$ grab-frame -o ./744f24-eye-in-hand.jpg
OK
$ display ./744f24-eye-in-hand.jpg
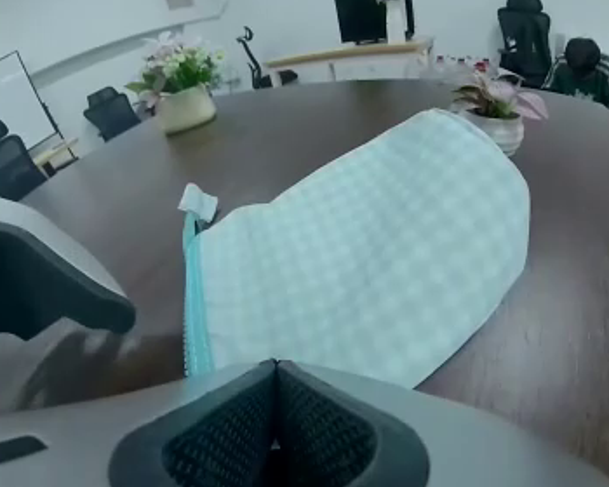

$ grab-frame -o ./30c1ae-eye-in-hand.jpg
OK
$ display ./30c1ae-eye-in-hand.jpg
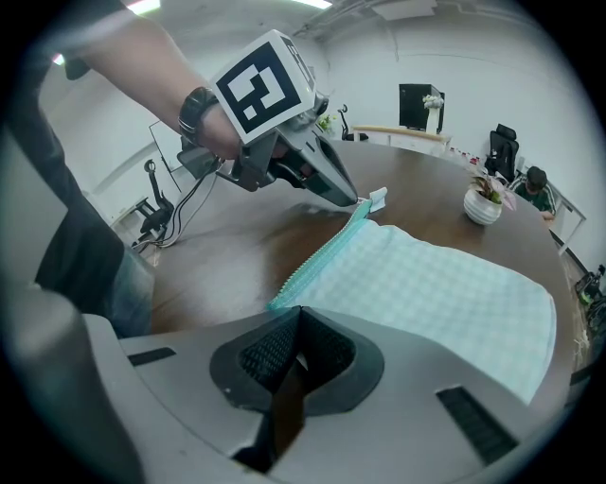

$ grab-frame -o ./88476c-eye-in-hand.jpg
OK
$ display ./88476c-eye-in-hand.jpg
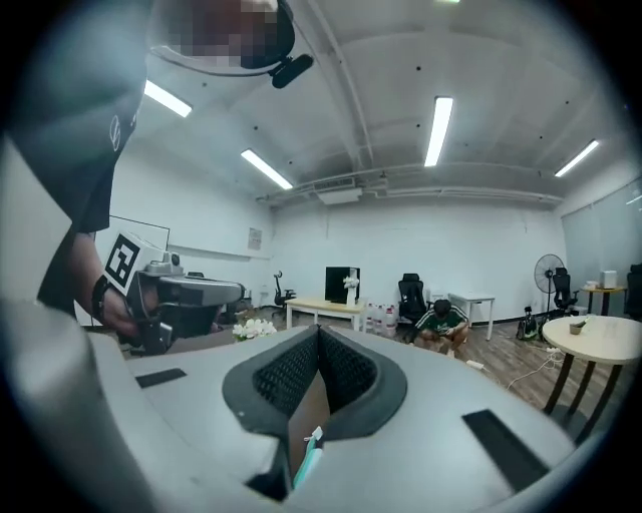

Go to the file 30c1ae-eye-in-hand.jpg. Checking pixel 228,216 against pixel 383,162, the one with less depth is pixel 228,216.
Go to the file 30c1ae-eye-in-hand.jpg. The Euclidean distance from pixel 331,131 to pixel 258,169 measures four hundred sixty-one centimetres.
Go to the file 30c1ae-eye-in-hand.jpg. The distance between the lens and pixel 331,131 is three hundred fifty-one centimetres.
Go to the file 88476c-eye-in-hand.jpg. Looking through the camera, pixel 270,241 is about four hundred fifty-two centimetres away.
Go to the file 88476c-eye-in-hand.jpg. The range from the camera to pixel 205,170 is two hundred fifty-four centimetres.
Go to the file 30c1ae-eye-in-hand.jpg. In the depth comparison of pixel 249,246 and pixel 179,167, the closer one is pixel 249,246.
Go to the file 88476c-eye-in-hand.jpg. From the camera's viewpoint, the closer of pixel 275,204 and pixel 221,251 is pixel 221,251.
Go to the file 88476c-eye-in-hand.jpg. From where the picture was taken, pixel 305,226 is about four hundred nine centimetres away.
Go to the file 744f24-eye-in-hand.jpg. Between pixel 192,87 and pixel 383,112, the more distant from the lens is pixel 192,87.
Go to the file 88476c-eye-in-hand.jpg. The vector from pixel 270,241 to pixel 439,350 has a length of four hundred seventy-one centimetres.
